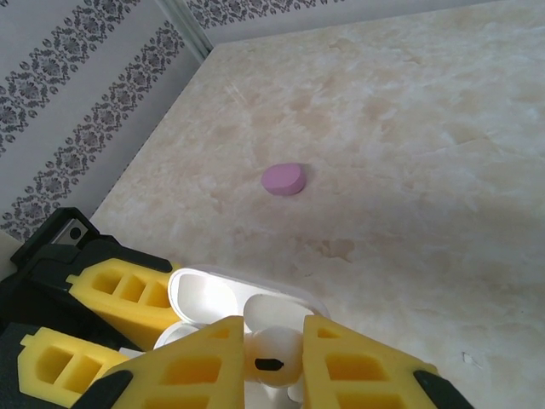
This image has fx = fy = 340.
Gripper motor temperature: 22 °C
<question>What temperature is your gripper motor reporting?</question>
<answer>My gripper motor is reporting 22 °C.</answer>
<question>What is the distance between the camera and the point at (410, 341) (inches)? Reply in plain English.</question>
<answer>The point at (410, 341) is at a depth of 12 inches.</answer>
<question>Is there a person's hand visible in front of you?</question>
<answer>No, there isn't.</answer>
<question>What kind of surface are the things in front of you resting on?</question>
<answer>They are on a beige, marble-patterned surface.</answer>
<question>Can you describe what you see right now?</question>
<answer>My yellow gripper fingers are around a small white object with a black oval spot, above an open white container, with a purple oval item further back on a beige marbled surface beside a wall with dark ornate patterned stripes.</answer>
